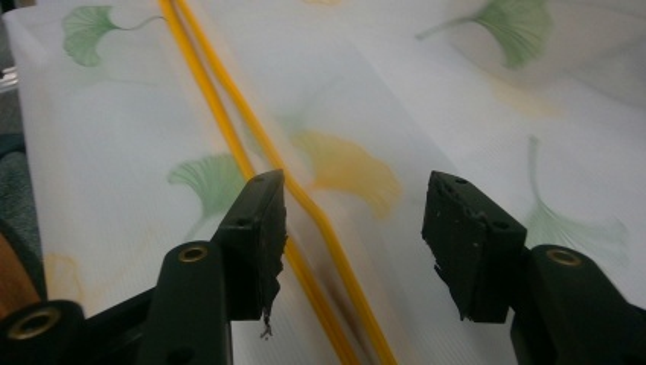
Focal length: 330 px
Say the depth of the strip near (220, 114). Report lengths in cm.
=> 17.6
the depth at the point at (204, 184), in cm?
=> 15.6
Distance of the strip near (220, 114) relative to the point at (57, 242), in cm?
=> 9.4
